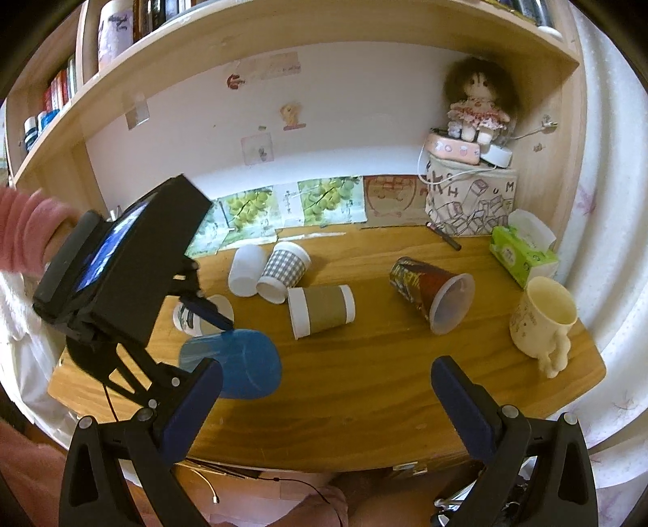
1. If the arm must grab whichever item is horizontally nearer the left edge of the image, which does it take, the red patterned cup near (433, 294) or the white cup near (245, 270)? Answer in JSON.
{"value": "the white cup"}
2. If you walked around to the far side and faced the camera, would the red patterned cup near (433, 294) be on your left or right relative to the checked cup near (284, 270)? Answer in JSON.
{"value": "left"}
